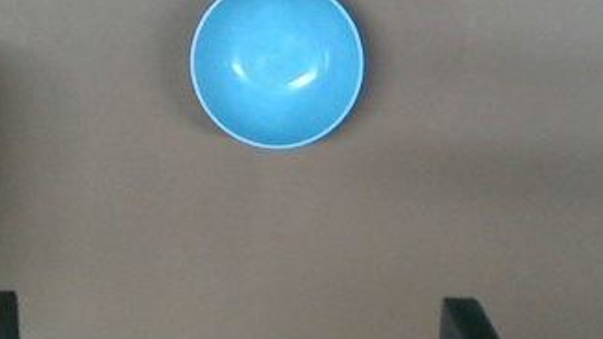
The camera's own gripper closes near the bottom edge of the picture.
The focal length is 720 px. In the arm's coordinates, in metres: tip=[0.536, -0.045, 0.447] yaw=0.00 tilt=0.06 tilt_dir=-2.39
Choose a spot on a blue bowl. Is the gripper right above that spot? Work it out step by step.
Blue bowl: pixel (276, 43)
Going straight down, the gripper lands at: (285, 72)
Gap right in the picture ≈ -0.008 m
Gap up in the picture ≈ 0.025 m
Picture right, in the arm's axes = (cos(yaw), sin(yaw)) = (cos(0.00), sin(0.00)) = (1.000, 0.000)
Picture up, in the arm's axes = (-sin(yaw), cos(yaw)) = (0.000, 1.000)
Move = gap right × picture right + gap up × picture up = -0.008 × (1.000, 0.000) + 0.025 × (0.000, 1.000) = (-0.008, 0.025) m
New position = tip + move = (0.536, -0.045) + (-0.008, 0.025) = (0.528, -0.020) m
Length of the move = √((-0.008)² + 0.025²) = 0.026 m
Lined up (within 0.02 m)? 0.026 ≥ 0.02, so no
